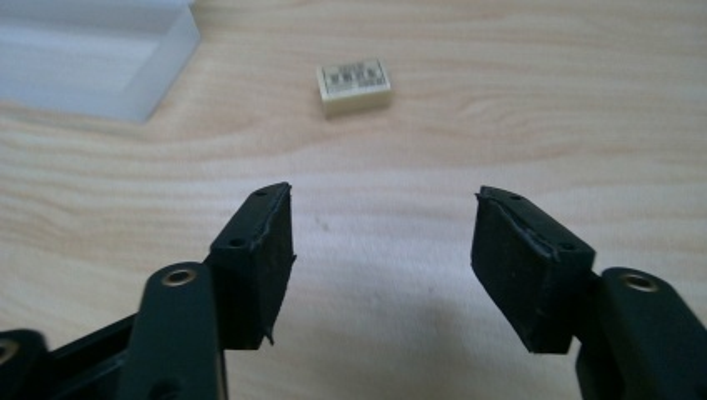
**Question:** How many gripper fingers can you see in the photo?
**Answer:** Two fingers

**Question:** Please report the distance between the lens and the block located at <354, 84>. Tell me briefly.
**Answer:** Close to 169 millimetres.

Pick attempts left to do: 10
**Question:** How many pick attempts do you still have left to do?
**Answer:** 10 pick attempts

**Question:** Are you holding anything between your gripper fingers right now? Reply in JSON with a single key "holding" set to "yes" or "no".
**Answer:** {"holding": "no"}

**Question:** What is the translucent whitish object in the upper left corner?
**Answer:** It looks like a translucent plastic tray or box, only partly in view.

